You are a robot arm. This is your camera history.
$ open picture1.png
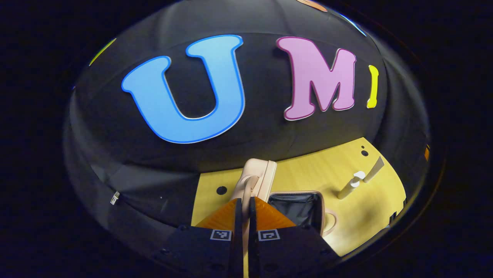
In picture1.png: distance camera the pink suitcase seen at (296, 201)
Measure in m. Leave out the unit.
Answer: 0.407
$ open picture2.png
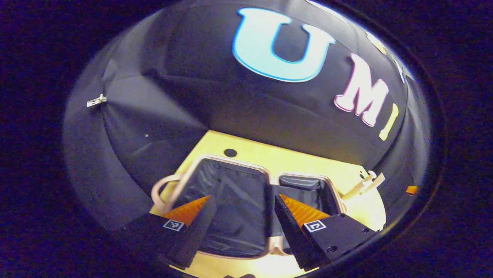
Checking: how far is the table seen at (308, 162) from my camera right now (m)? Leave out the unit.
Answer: 0.562
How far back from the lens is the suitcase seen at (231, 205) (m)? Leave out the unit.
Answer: 0.258
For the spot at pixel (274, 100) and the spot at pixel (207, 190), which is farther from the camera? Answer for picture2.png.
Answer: spot at pixel (274, 100)
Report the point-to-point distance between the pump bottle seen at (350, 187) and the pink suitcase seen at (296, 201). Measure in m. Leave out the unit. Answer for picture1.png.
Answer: 0.223
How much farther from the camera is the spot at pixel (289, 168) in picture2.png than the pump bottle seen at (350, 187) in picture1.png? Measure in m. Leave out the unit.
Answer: 0.178
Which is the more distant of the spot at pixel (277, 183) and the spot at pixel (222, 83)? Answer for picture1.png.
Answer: spot at pixel (277, 183)
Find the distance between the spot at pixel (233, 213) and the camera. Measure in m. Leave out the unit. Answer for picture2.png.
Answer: 0.237
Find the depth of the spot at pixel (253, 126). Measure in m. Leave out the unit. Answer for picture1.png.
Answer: 0.394
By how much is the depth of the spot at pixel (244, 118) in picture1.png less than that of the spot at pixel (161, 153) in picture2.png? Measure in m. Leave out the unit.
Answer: 0.120
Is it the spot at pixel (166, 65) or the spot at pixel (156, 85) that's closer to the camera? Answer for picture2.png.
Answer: spot at pixel (166, 65)
